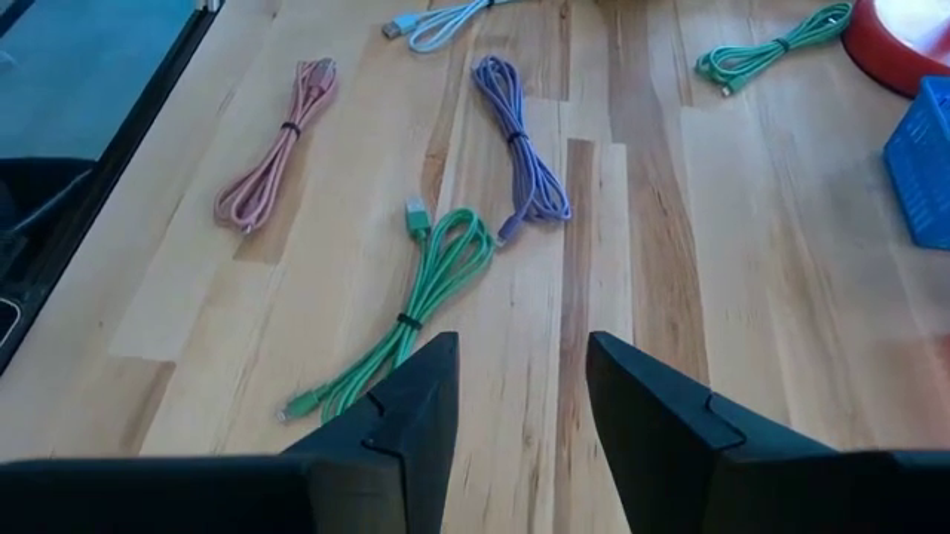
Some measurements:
* **TCP to the blue bin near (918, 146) along tool axis:** 239 millimetres.
* **pre-approach end effector alignment for the blue bin:** Right by 285 millimetres / up by 19 millimetres.
